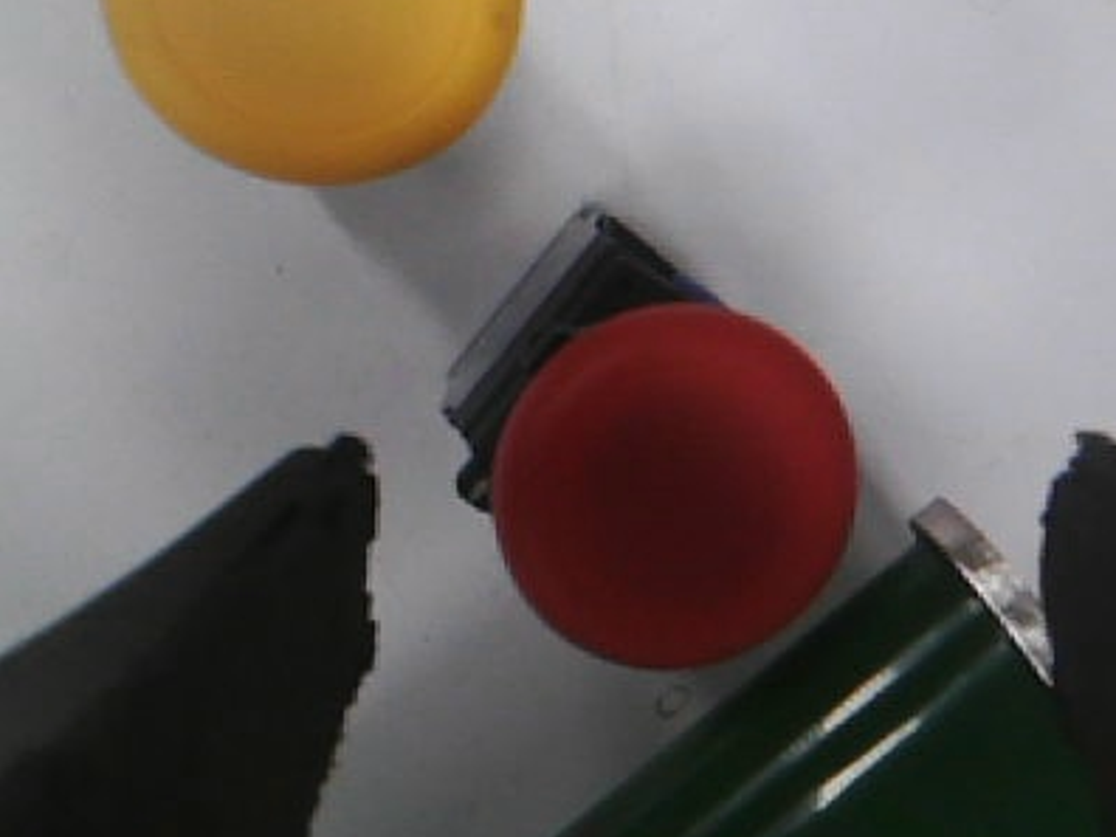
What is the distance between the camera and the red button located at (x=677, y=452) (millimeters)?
From the lens, the red button located at (x=677, y=452) is about 142 mm away.
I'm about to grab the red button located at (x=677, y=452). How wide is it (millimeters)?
The red button located at (x=677, y=452) is roughly 38 mm across.
